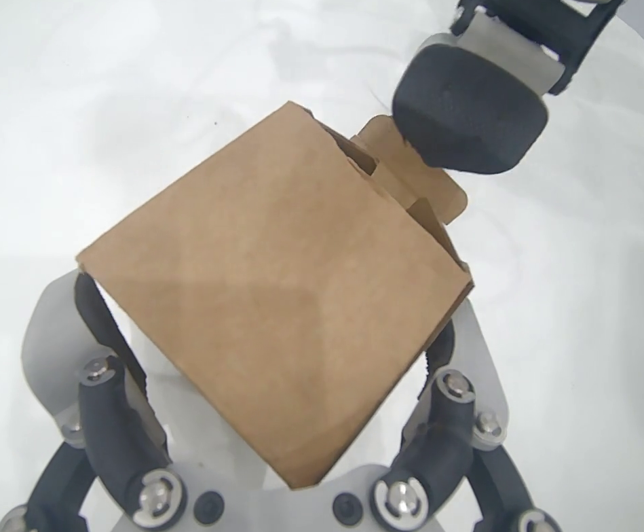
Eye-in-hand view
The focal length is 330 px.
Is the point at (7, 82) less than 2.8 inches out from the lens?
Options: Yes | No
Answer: No
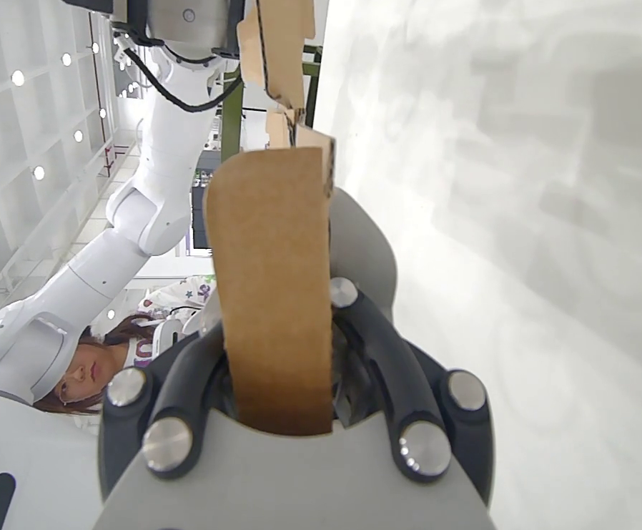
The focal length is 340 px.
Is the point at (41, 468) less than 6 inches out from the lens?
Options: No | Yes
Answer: No
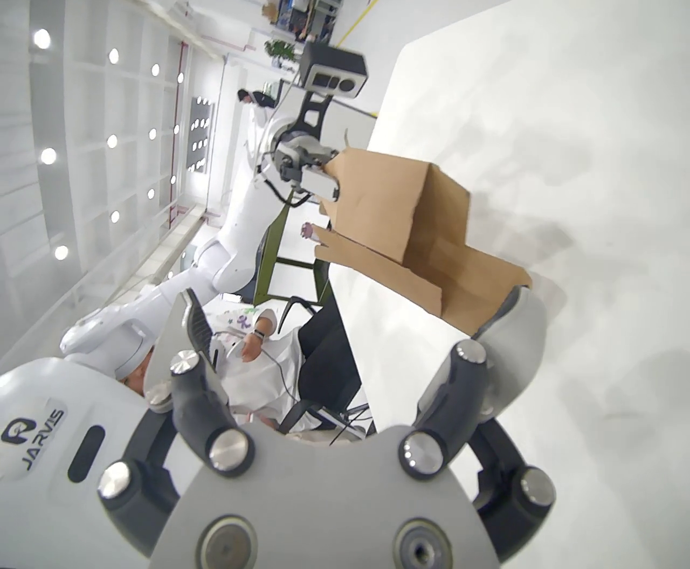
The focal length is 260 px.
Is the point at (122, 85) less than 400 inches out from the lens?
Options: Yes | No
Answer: Yes
